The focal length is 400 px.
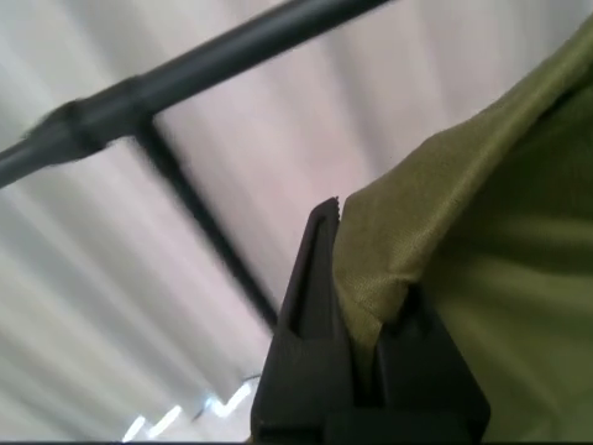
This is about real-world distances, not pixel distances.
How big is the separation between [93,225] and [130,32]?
545 mm

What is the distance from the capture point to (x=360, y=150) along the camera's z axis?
1027 millimetres

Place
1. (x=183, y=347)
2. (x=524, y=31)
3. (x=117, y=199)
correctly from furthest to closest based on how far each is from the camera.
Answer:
(x=183, y=347) → (x=117, y=199) → (x=524, y=31)

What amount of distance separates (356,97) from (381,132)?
118mm

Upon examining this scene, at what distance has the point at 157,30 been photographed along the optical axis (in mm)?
862

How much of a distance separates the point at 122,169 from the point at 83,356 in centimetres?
71.7

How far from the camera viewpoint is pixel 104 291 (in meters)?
1.21

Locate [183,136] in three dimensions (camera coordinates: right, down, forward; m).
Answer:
(-0.276, -0.209, 0.980)

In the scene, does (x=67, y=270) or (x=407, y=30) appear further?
(x=67, y=270)

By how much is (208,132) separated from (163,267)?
0.49 m

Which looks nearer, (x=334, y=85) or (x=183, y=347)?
(x=334, y=85)

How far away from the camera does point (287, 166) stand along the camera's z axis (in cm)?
107.1

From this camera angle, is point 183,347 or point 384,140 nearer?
point 384,140

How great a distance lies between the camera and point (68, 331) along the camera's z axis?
4.223ft

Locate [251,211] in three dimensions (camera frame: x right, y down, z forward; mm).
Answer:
(-130, -29, 1144)

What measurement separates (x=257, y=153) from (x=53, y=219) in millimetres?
583

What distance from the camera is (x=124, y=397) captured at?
1.46m

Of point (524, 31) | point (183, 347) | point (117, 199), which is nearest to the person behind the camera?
point (524, 31)

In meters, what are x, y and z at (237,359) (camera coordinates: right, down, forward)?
(-0.221, 0.510, 1.493)

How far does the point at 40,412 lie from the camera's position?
1.44m

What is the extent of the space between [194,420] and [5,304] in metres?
0.76

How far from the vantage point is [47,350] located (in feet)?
4.38

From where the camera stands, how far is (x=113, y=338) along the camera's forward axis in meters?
1.30
